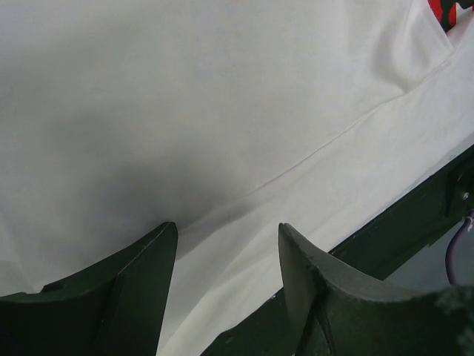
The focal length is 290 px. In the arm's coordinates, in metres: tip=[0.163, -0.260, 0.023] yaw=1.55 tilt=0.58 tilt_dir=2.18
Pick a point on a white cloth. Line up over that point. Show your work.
White cloth: pixel (212, 116)
Where the gripper would land: (211, 210)
Gap right in the image ≈ 0.002 m
Gap up in the image ≈ 0.054 m
Image right, in the arm's axes = (cos(yaw), sin(yaw)) = (cos(1.55), sin(1.55)) = (0.021, 1.000)
Image up, in the arm's axes = (-sin(yaw), cos(yaw)) = (-1.000, 0.021)
Move = gap right × image right + gap up × image up = 0.002 × (0.021, 1.000) + 0.054 × (-1.000, 0.021) = (-0.054, 0.003) m
Target = tip + move = (0.163, -0.260) + (-0.054, 0.003) = (0.109, -0.257) m
Length of the move = √((-0.054)² + 0.003²) = 0.054 m
Lined up before the move (within 0.02 m)? 0.054 ≥ 0.02, so no
